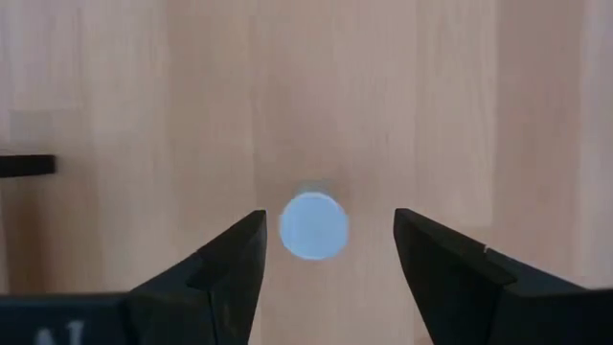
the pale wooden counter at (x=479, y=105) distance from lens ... 17.6 cm
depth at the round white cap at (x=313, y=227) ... 12.0 cm
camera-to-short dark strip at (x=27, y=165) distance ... 16.5 cm
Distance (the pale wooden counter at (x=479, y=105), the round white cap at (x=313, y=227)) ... 12.6 cm
